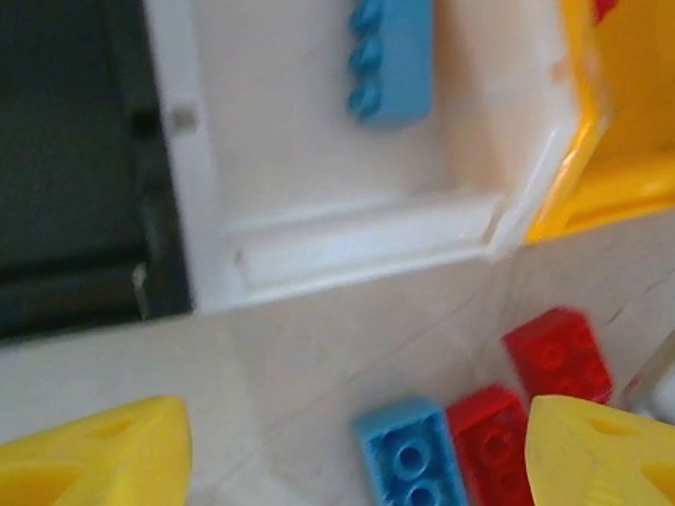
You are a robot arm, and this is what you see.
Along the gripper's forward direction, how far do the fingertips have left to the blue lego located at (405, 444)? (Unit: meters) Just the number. 0.095
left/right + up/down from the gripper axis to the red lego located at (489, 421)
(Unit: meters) right by 0.053, down by 0.111
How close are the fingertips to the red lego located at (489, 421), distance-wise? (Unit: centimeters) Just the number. 16.3
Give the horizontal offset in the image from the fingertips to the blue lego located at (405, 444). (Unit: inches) right by 0.7
